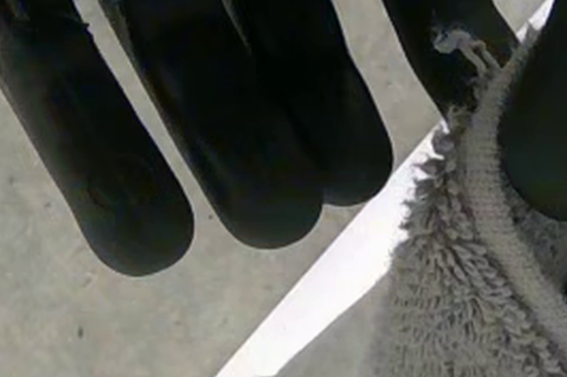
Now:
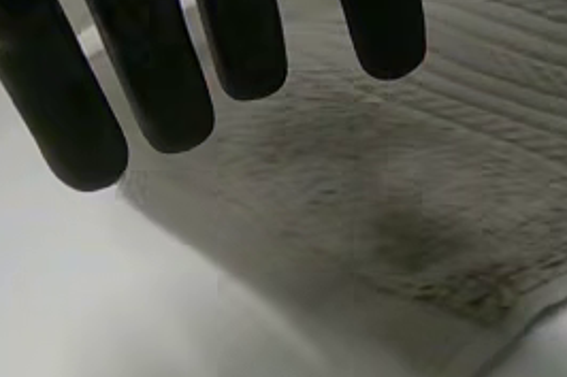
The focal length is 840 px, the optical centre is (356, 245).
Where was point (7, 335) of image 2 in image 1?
out of view
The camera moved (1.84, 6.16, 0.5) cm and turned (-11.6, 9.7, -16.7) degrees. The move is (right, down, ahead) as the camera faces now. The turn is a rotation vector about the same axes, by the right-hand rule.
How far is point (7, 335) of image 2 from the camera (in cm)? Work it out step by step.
Match in image 1: out of view, so can't triangulate
Estimated depth ≈ 25.9 cm
